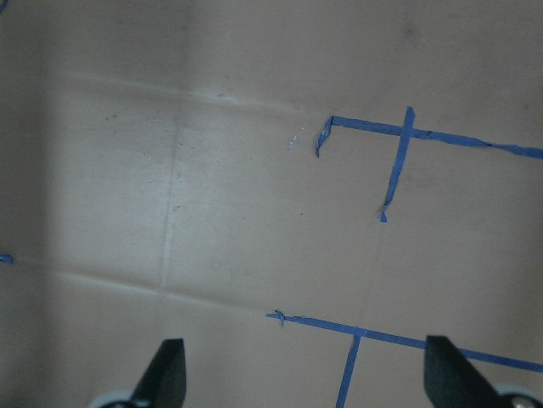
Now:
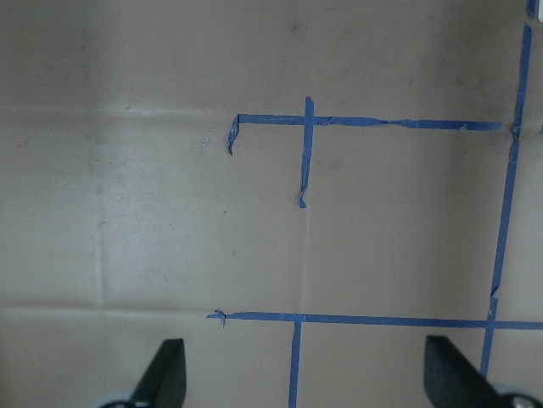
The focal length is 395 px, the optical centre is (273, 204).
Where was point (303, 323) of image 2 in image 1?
[363, 338]
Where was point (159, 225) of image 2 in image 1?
[232, 217]
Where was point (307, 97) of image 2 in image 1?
[409, 107]
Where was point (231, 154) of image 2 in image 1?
[317, 156]
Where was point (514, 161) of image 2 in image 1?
out of view
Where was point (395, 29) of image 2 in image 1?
[519, 46]
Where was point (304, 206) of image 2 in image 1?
[384, 220]
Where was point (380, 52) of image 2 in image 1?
[497, 69]
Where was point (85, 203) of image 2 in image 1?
[163, 185]
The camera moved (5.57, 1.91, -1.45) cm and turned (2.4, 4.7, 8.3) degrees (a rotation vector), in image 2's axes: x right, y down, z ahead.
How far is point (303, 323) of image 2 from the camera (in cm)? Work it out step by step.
In image 1: (363, 338)
Lens distortion: small
With the camera's turn undone = (363, 338) rotated by (-2.4, -4.7, -8.3) degrees = (350, 342)
Parallax in x = 350 - 303 = 47 px
Pixels from centre = 350 - 273 = 77 px
Depth = (focal length * move right - pixels from centre * move ahead) / parallax = (395 * 5.57 - 77 * (-1.45)) / 47 = (2200.15 - (-111.65)) / 47 = 2311.8 / 47 = 49.2 cm
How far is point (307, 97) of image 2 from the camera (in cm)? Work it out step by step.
In image 1: (409, 107)
Lens distortion: small
With the camera's turn undone = (409, 107) rotated by (-2.4, -4.7, -8.3) degrees = (359, 111)
Parallax in x = 359 - 307 = 52 px
Pixels from centre = 359 - 273 = 86 px
Depth = (focal length * move right - pixels from centre * move ahead) / parallax = (395 * 5.57 - 86 * (-1.45)) / 52 = (2200.15 - (-124.7)) / 52 = 2324.85 / 52 = 44.7 cm
